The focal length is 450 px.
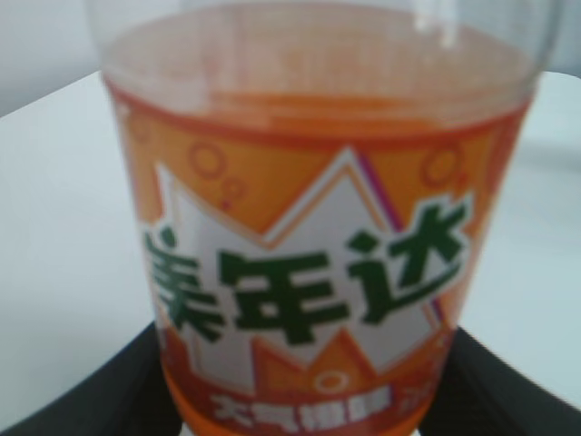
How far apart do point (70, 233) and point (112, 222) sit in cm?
2.3

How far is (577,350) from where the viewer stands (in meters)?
0.20

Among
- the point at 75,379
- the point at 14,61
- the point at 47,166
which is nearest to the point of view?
the point at 75,379

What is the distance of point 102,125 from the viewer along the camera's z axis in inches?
14.14

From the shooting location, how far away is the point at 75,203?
279 mm

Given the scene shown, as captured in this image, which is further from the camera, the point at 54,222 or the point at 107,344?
the point at 54,222

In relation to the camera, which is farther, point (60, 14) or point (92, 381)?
point (60, 14)

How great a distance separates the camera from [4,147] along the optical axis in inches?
13.04

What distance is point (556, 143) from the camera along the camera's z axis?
34.3cm

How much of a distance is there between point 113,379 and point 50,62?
45.3 cm

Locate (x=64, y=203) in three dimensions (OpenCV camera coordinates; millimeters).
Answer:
(-140, 0, 279)

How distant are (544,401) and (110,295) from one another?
195 mm

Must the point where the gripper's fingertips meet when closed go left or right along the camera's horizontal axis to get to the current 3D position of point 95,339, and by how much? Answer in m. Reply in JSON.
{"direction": "left", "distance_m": 0.089}

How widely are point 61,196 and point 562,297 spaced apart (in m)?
0.29

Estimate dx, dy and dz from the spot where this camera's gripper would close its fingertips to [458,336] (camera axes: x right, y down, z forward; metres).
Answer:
(0.034, -0.007, -0.023)

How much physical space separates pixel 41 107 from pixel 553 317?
0.40 meters

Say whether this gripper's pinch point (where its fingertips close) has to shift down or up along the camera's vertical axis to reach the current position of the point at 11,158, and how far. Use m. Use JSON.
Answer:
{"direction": "up", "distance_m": 0.067}

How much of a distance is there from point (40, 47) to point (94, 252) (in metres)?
0.29

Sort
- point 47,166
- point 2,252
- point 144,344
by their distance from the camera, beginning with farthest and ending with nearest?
1. point 47,166
2. point 2,252
3. point 144,344

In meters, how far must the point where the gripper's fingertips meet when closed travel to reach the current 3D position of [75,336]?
0.13

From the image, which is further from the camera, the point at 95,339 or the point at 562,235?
the point at 562,235

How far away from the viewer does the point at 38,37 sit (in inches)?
16.98

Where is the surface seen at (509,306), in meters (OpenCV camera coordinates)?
(0.105, 0.049, 0.216)

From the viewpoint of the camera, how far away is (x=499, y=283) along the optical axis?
8.96 inches

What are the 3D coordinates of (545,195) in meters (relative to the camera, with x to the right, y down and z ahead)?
(0.163, -0.005, 0.289)

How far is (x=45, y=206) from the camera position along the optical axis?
275 mm

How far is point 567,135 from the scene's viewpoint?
13.94 inches
